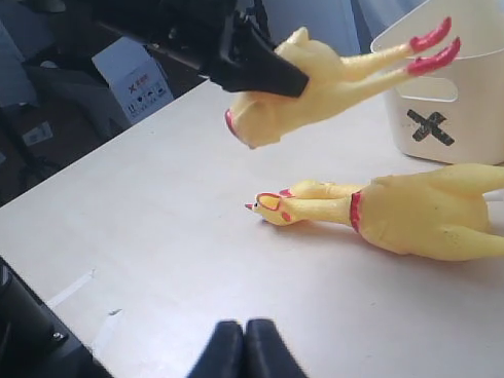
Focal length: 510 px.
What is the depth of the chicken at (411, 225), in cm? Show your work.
Physical span ~ 7.8 cm
Endpoints: (409, 175), (413, 254)
Span in the image = sqrt((413 - 409)**2 + (254 - 175)**2) = 79 px
Distance from the camera = focal length * physical span / span in the image = 510 * 7.8 / 79 = 50.4 cm
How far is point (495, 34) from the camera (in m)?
0.723
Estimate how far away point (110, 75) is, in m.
1.785
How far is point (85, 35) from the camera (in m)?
2.095
